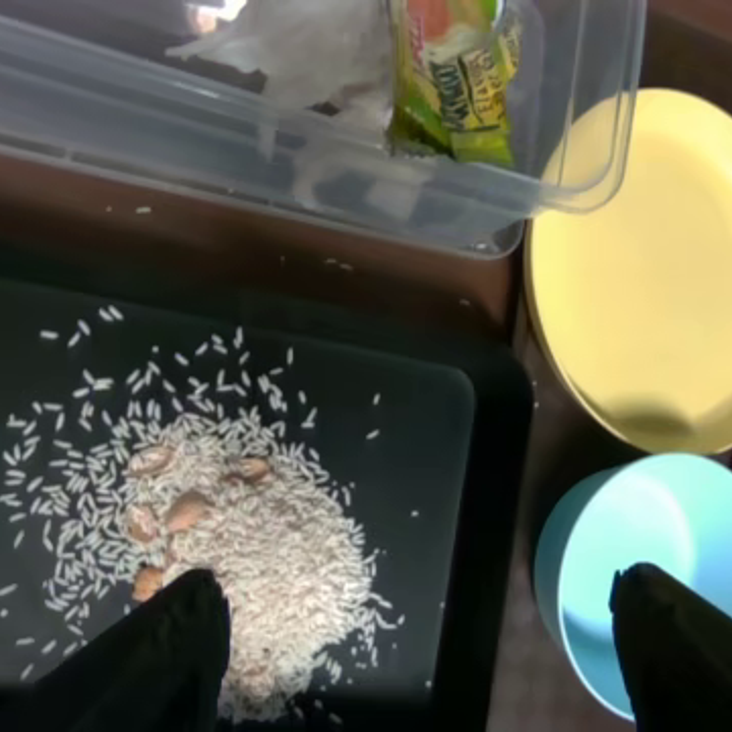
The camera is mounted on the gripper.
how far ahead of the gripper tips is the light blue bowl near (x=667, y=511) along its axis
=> The forward offset of the light blue bowl near (x=667, y=511) from the gripper's fingertips along the gripper's pointing direction is 19.8 centimetres.
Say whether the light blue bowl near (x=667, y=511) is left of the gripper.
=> no
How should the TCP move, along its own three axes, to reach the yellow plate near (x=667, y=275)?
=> The fingertips will meet the yellow plate near (x=667, y=275) after a gripper-frame move of 13.7 centimetres right, 4.0 centimetres down and 27.1 centimetres forward.
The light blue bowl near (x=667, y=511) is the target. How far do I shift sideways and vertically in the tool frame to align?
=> To center the light blue bowl near (x=667, y=511) on the tool axis, the gripper moves 12.9 centimetres right and 14.1 centimetres down.
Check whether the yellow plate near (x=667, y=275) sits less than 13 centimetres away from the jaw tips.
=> no
